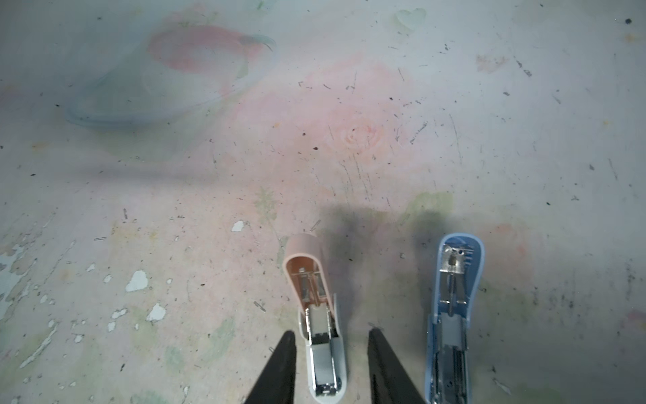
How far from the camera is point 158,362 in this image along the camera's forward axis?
0.182 meters

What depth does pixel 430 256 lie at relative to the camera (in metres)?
0.182

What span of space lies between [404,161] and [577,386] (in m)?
0.186

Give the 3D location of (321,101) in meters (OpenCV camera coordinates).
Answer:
(-0.007, -0.109, 0.243)

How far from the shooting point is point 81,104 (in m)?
0.286

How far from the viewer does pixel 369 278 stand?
0.183 meters

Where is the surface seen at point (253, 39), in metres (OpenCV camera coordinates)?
(-0.094, -0.202, 0.286)

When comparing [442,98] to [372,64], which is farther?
[372,64]

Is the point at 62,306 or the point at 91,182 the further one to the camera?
the point at 91,182

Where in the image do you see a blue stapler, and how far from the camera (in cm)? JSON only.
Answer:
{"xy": [458, 273], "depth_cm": 15.7}

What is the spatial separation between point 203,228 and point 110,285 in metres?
0.094

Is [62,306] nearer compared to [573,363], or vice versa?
[573,363]

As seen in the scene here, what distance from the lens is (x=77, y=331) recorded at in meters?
0.198

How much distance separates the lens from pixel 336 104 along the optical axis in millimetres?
239

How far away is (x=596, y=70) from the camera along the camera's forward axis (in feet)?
0.708

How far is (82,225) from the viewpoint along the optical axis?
0.758 feet

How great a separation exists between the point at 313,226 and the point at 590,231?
0.705 feet

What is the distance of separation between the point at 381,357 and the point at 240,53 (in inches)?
13.04

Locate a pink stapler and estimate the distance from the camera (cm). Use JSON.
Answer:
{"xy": [308, 273], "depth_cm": 13.7}
